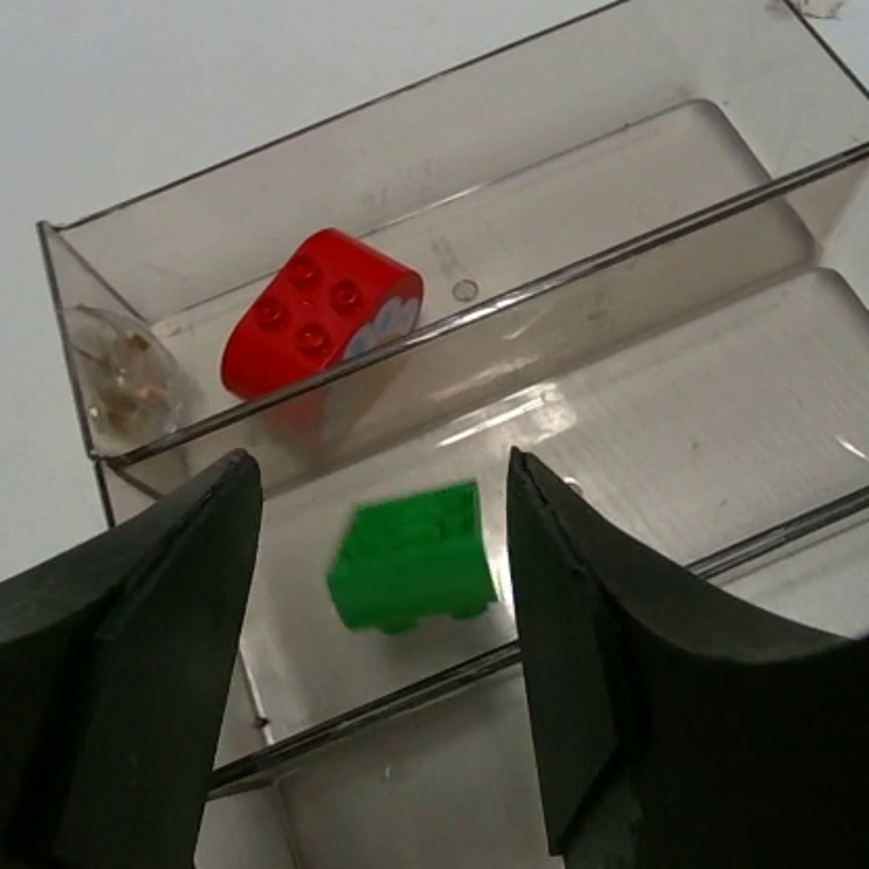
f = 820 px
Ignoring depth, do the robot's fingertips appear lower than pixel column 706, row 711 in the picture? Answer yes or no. no
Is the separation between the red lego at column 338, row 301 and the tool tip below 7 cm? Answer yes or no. no
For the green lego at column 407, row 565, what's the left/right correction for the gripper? 0.4 cm right
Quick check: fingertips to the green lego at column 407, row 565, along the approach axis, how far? approx. 1.0 cm
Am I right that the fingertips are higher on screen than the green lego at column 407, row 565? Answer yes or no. yes
